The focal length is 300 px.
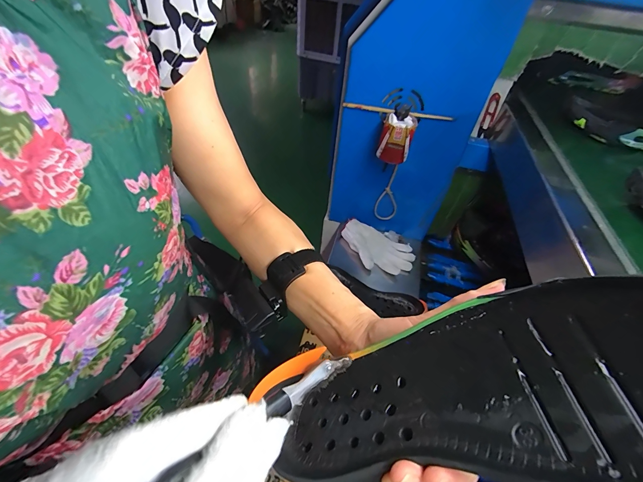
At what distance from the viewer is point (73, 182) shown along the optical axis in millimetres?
144

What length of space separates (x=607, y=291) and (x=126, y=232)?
26.3cm

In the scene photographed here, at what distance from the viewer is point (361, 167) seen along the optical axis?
76.4 cm

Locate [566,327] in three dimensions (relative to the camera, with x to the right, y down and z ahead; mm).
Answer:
(133, 47, 162)

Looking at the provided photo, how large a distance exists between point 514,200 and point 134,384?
0.570 meters

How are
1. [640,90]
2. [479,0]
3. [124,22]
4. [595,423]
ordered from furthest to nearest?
[640,90]
[479,0]
[124,22]
[595,423]

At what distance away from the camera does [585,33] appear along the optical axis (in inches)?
19.91

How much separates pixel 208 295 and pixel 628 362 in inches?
15.48

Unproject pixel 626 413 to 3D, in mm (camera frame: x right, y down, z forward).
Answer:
(132, 75, 128)

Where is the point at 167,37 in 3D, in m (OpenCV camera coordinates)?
(-0.101, -0.133, 0.196)

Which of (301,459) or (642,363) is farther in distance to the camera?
(301,459)

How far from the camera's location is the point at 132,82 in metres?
0.180

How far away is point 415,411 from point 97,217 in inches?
8.42

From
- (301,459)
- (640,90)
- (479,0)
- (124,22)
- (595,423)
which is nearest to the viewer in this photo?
(595,423)

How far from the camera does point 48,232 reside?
0.140 metres

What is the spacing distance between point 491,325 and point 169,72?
0.902 feet

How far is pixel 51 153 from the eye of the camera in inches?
5.33

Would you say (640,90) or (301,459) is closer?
(301,459)

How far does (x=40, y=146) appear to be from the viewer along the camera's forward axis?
0.431 ft

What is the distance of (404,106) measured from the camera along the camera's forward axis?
2.031ft

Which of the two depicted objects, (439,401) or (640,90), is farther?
(640,90)

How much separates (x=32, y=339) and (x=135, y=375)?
0.169 m

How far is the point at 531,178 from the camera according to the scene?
17.15 inches
